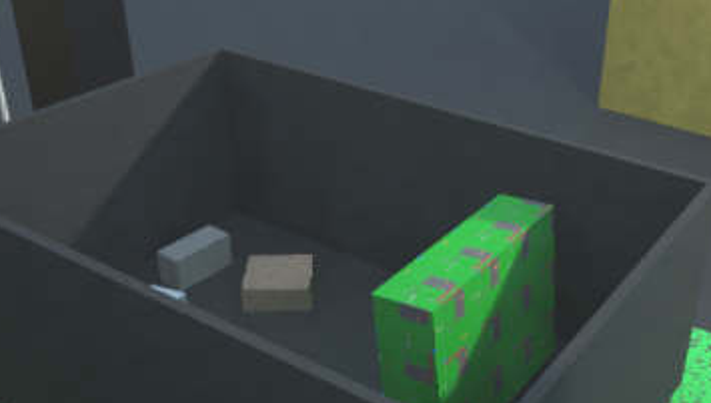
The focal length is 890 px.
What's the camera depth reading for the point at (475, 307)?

~73.4 centimeters

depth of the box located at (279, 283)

~96.6 centimeters

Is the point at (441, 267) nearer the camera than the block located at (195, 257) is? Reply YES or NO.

YES

